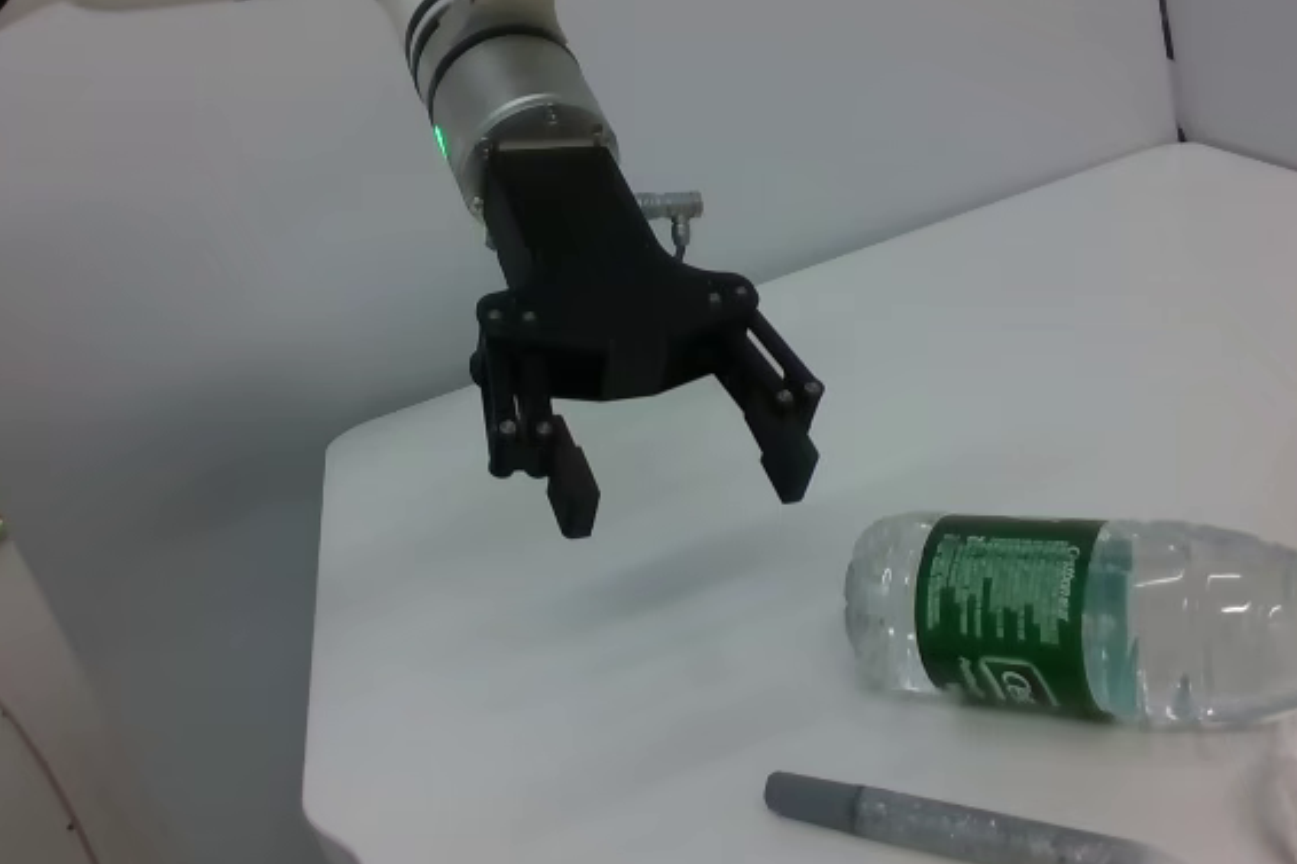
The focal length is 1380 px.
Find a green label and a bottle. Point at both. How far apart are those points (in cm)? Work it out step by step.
Green label: at (997, 587), depth ≈ 43.0 cm
Bottle: at (1130, 622), depth ≈ 41.0 cm
Gap in the image plane ≈ 3.5 cm
Depth gap = 43.0 - 41.0 = 2.0 cm
Straight-line distance = √(gap in the image plane² + depth gap²) = √(3.5² + 2.0²) = 4.0 cm
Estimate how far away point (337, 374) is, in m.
0.88
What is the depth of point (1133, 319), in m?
0.70
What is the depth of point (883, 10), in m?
0.87
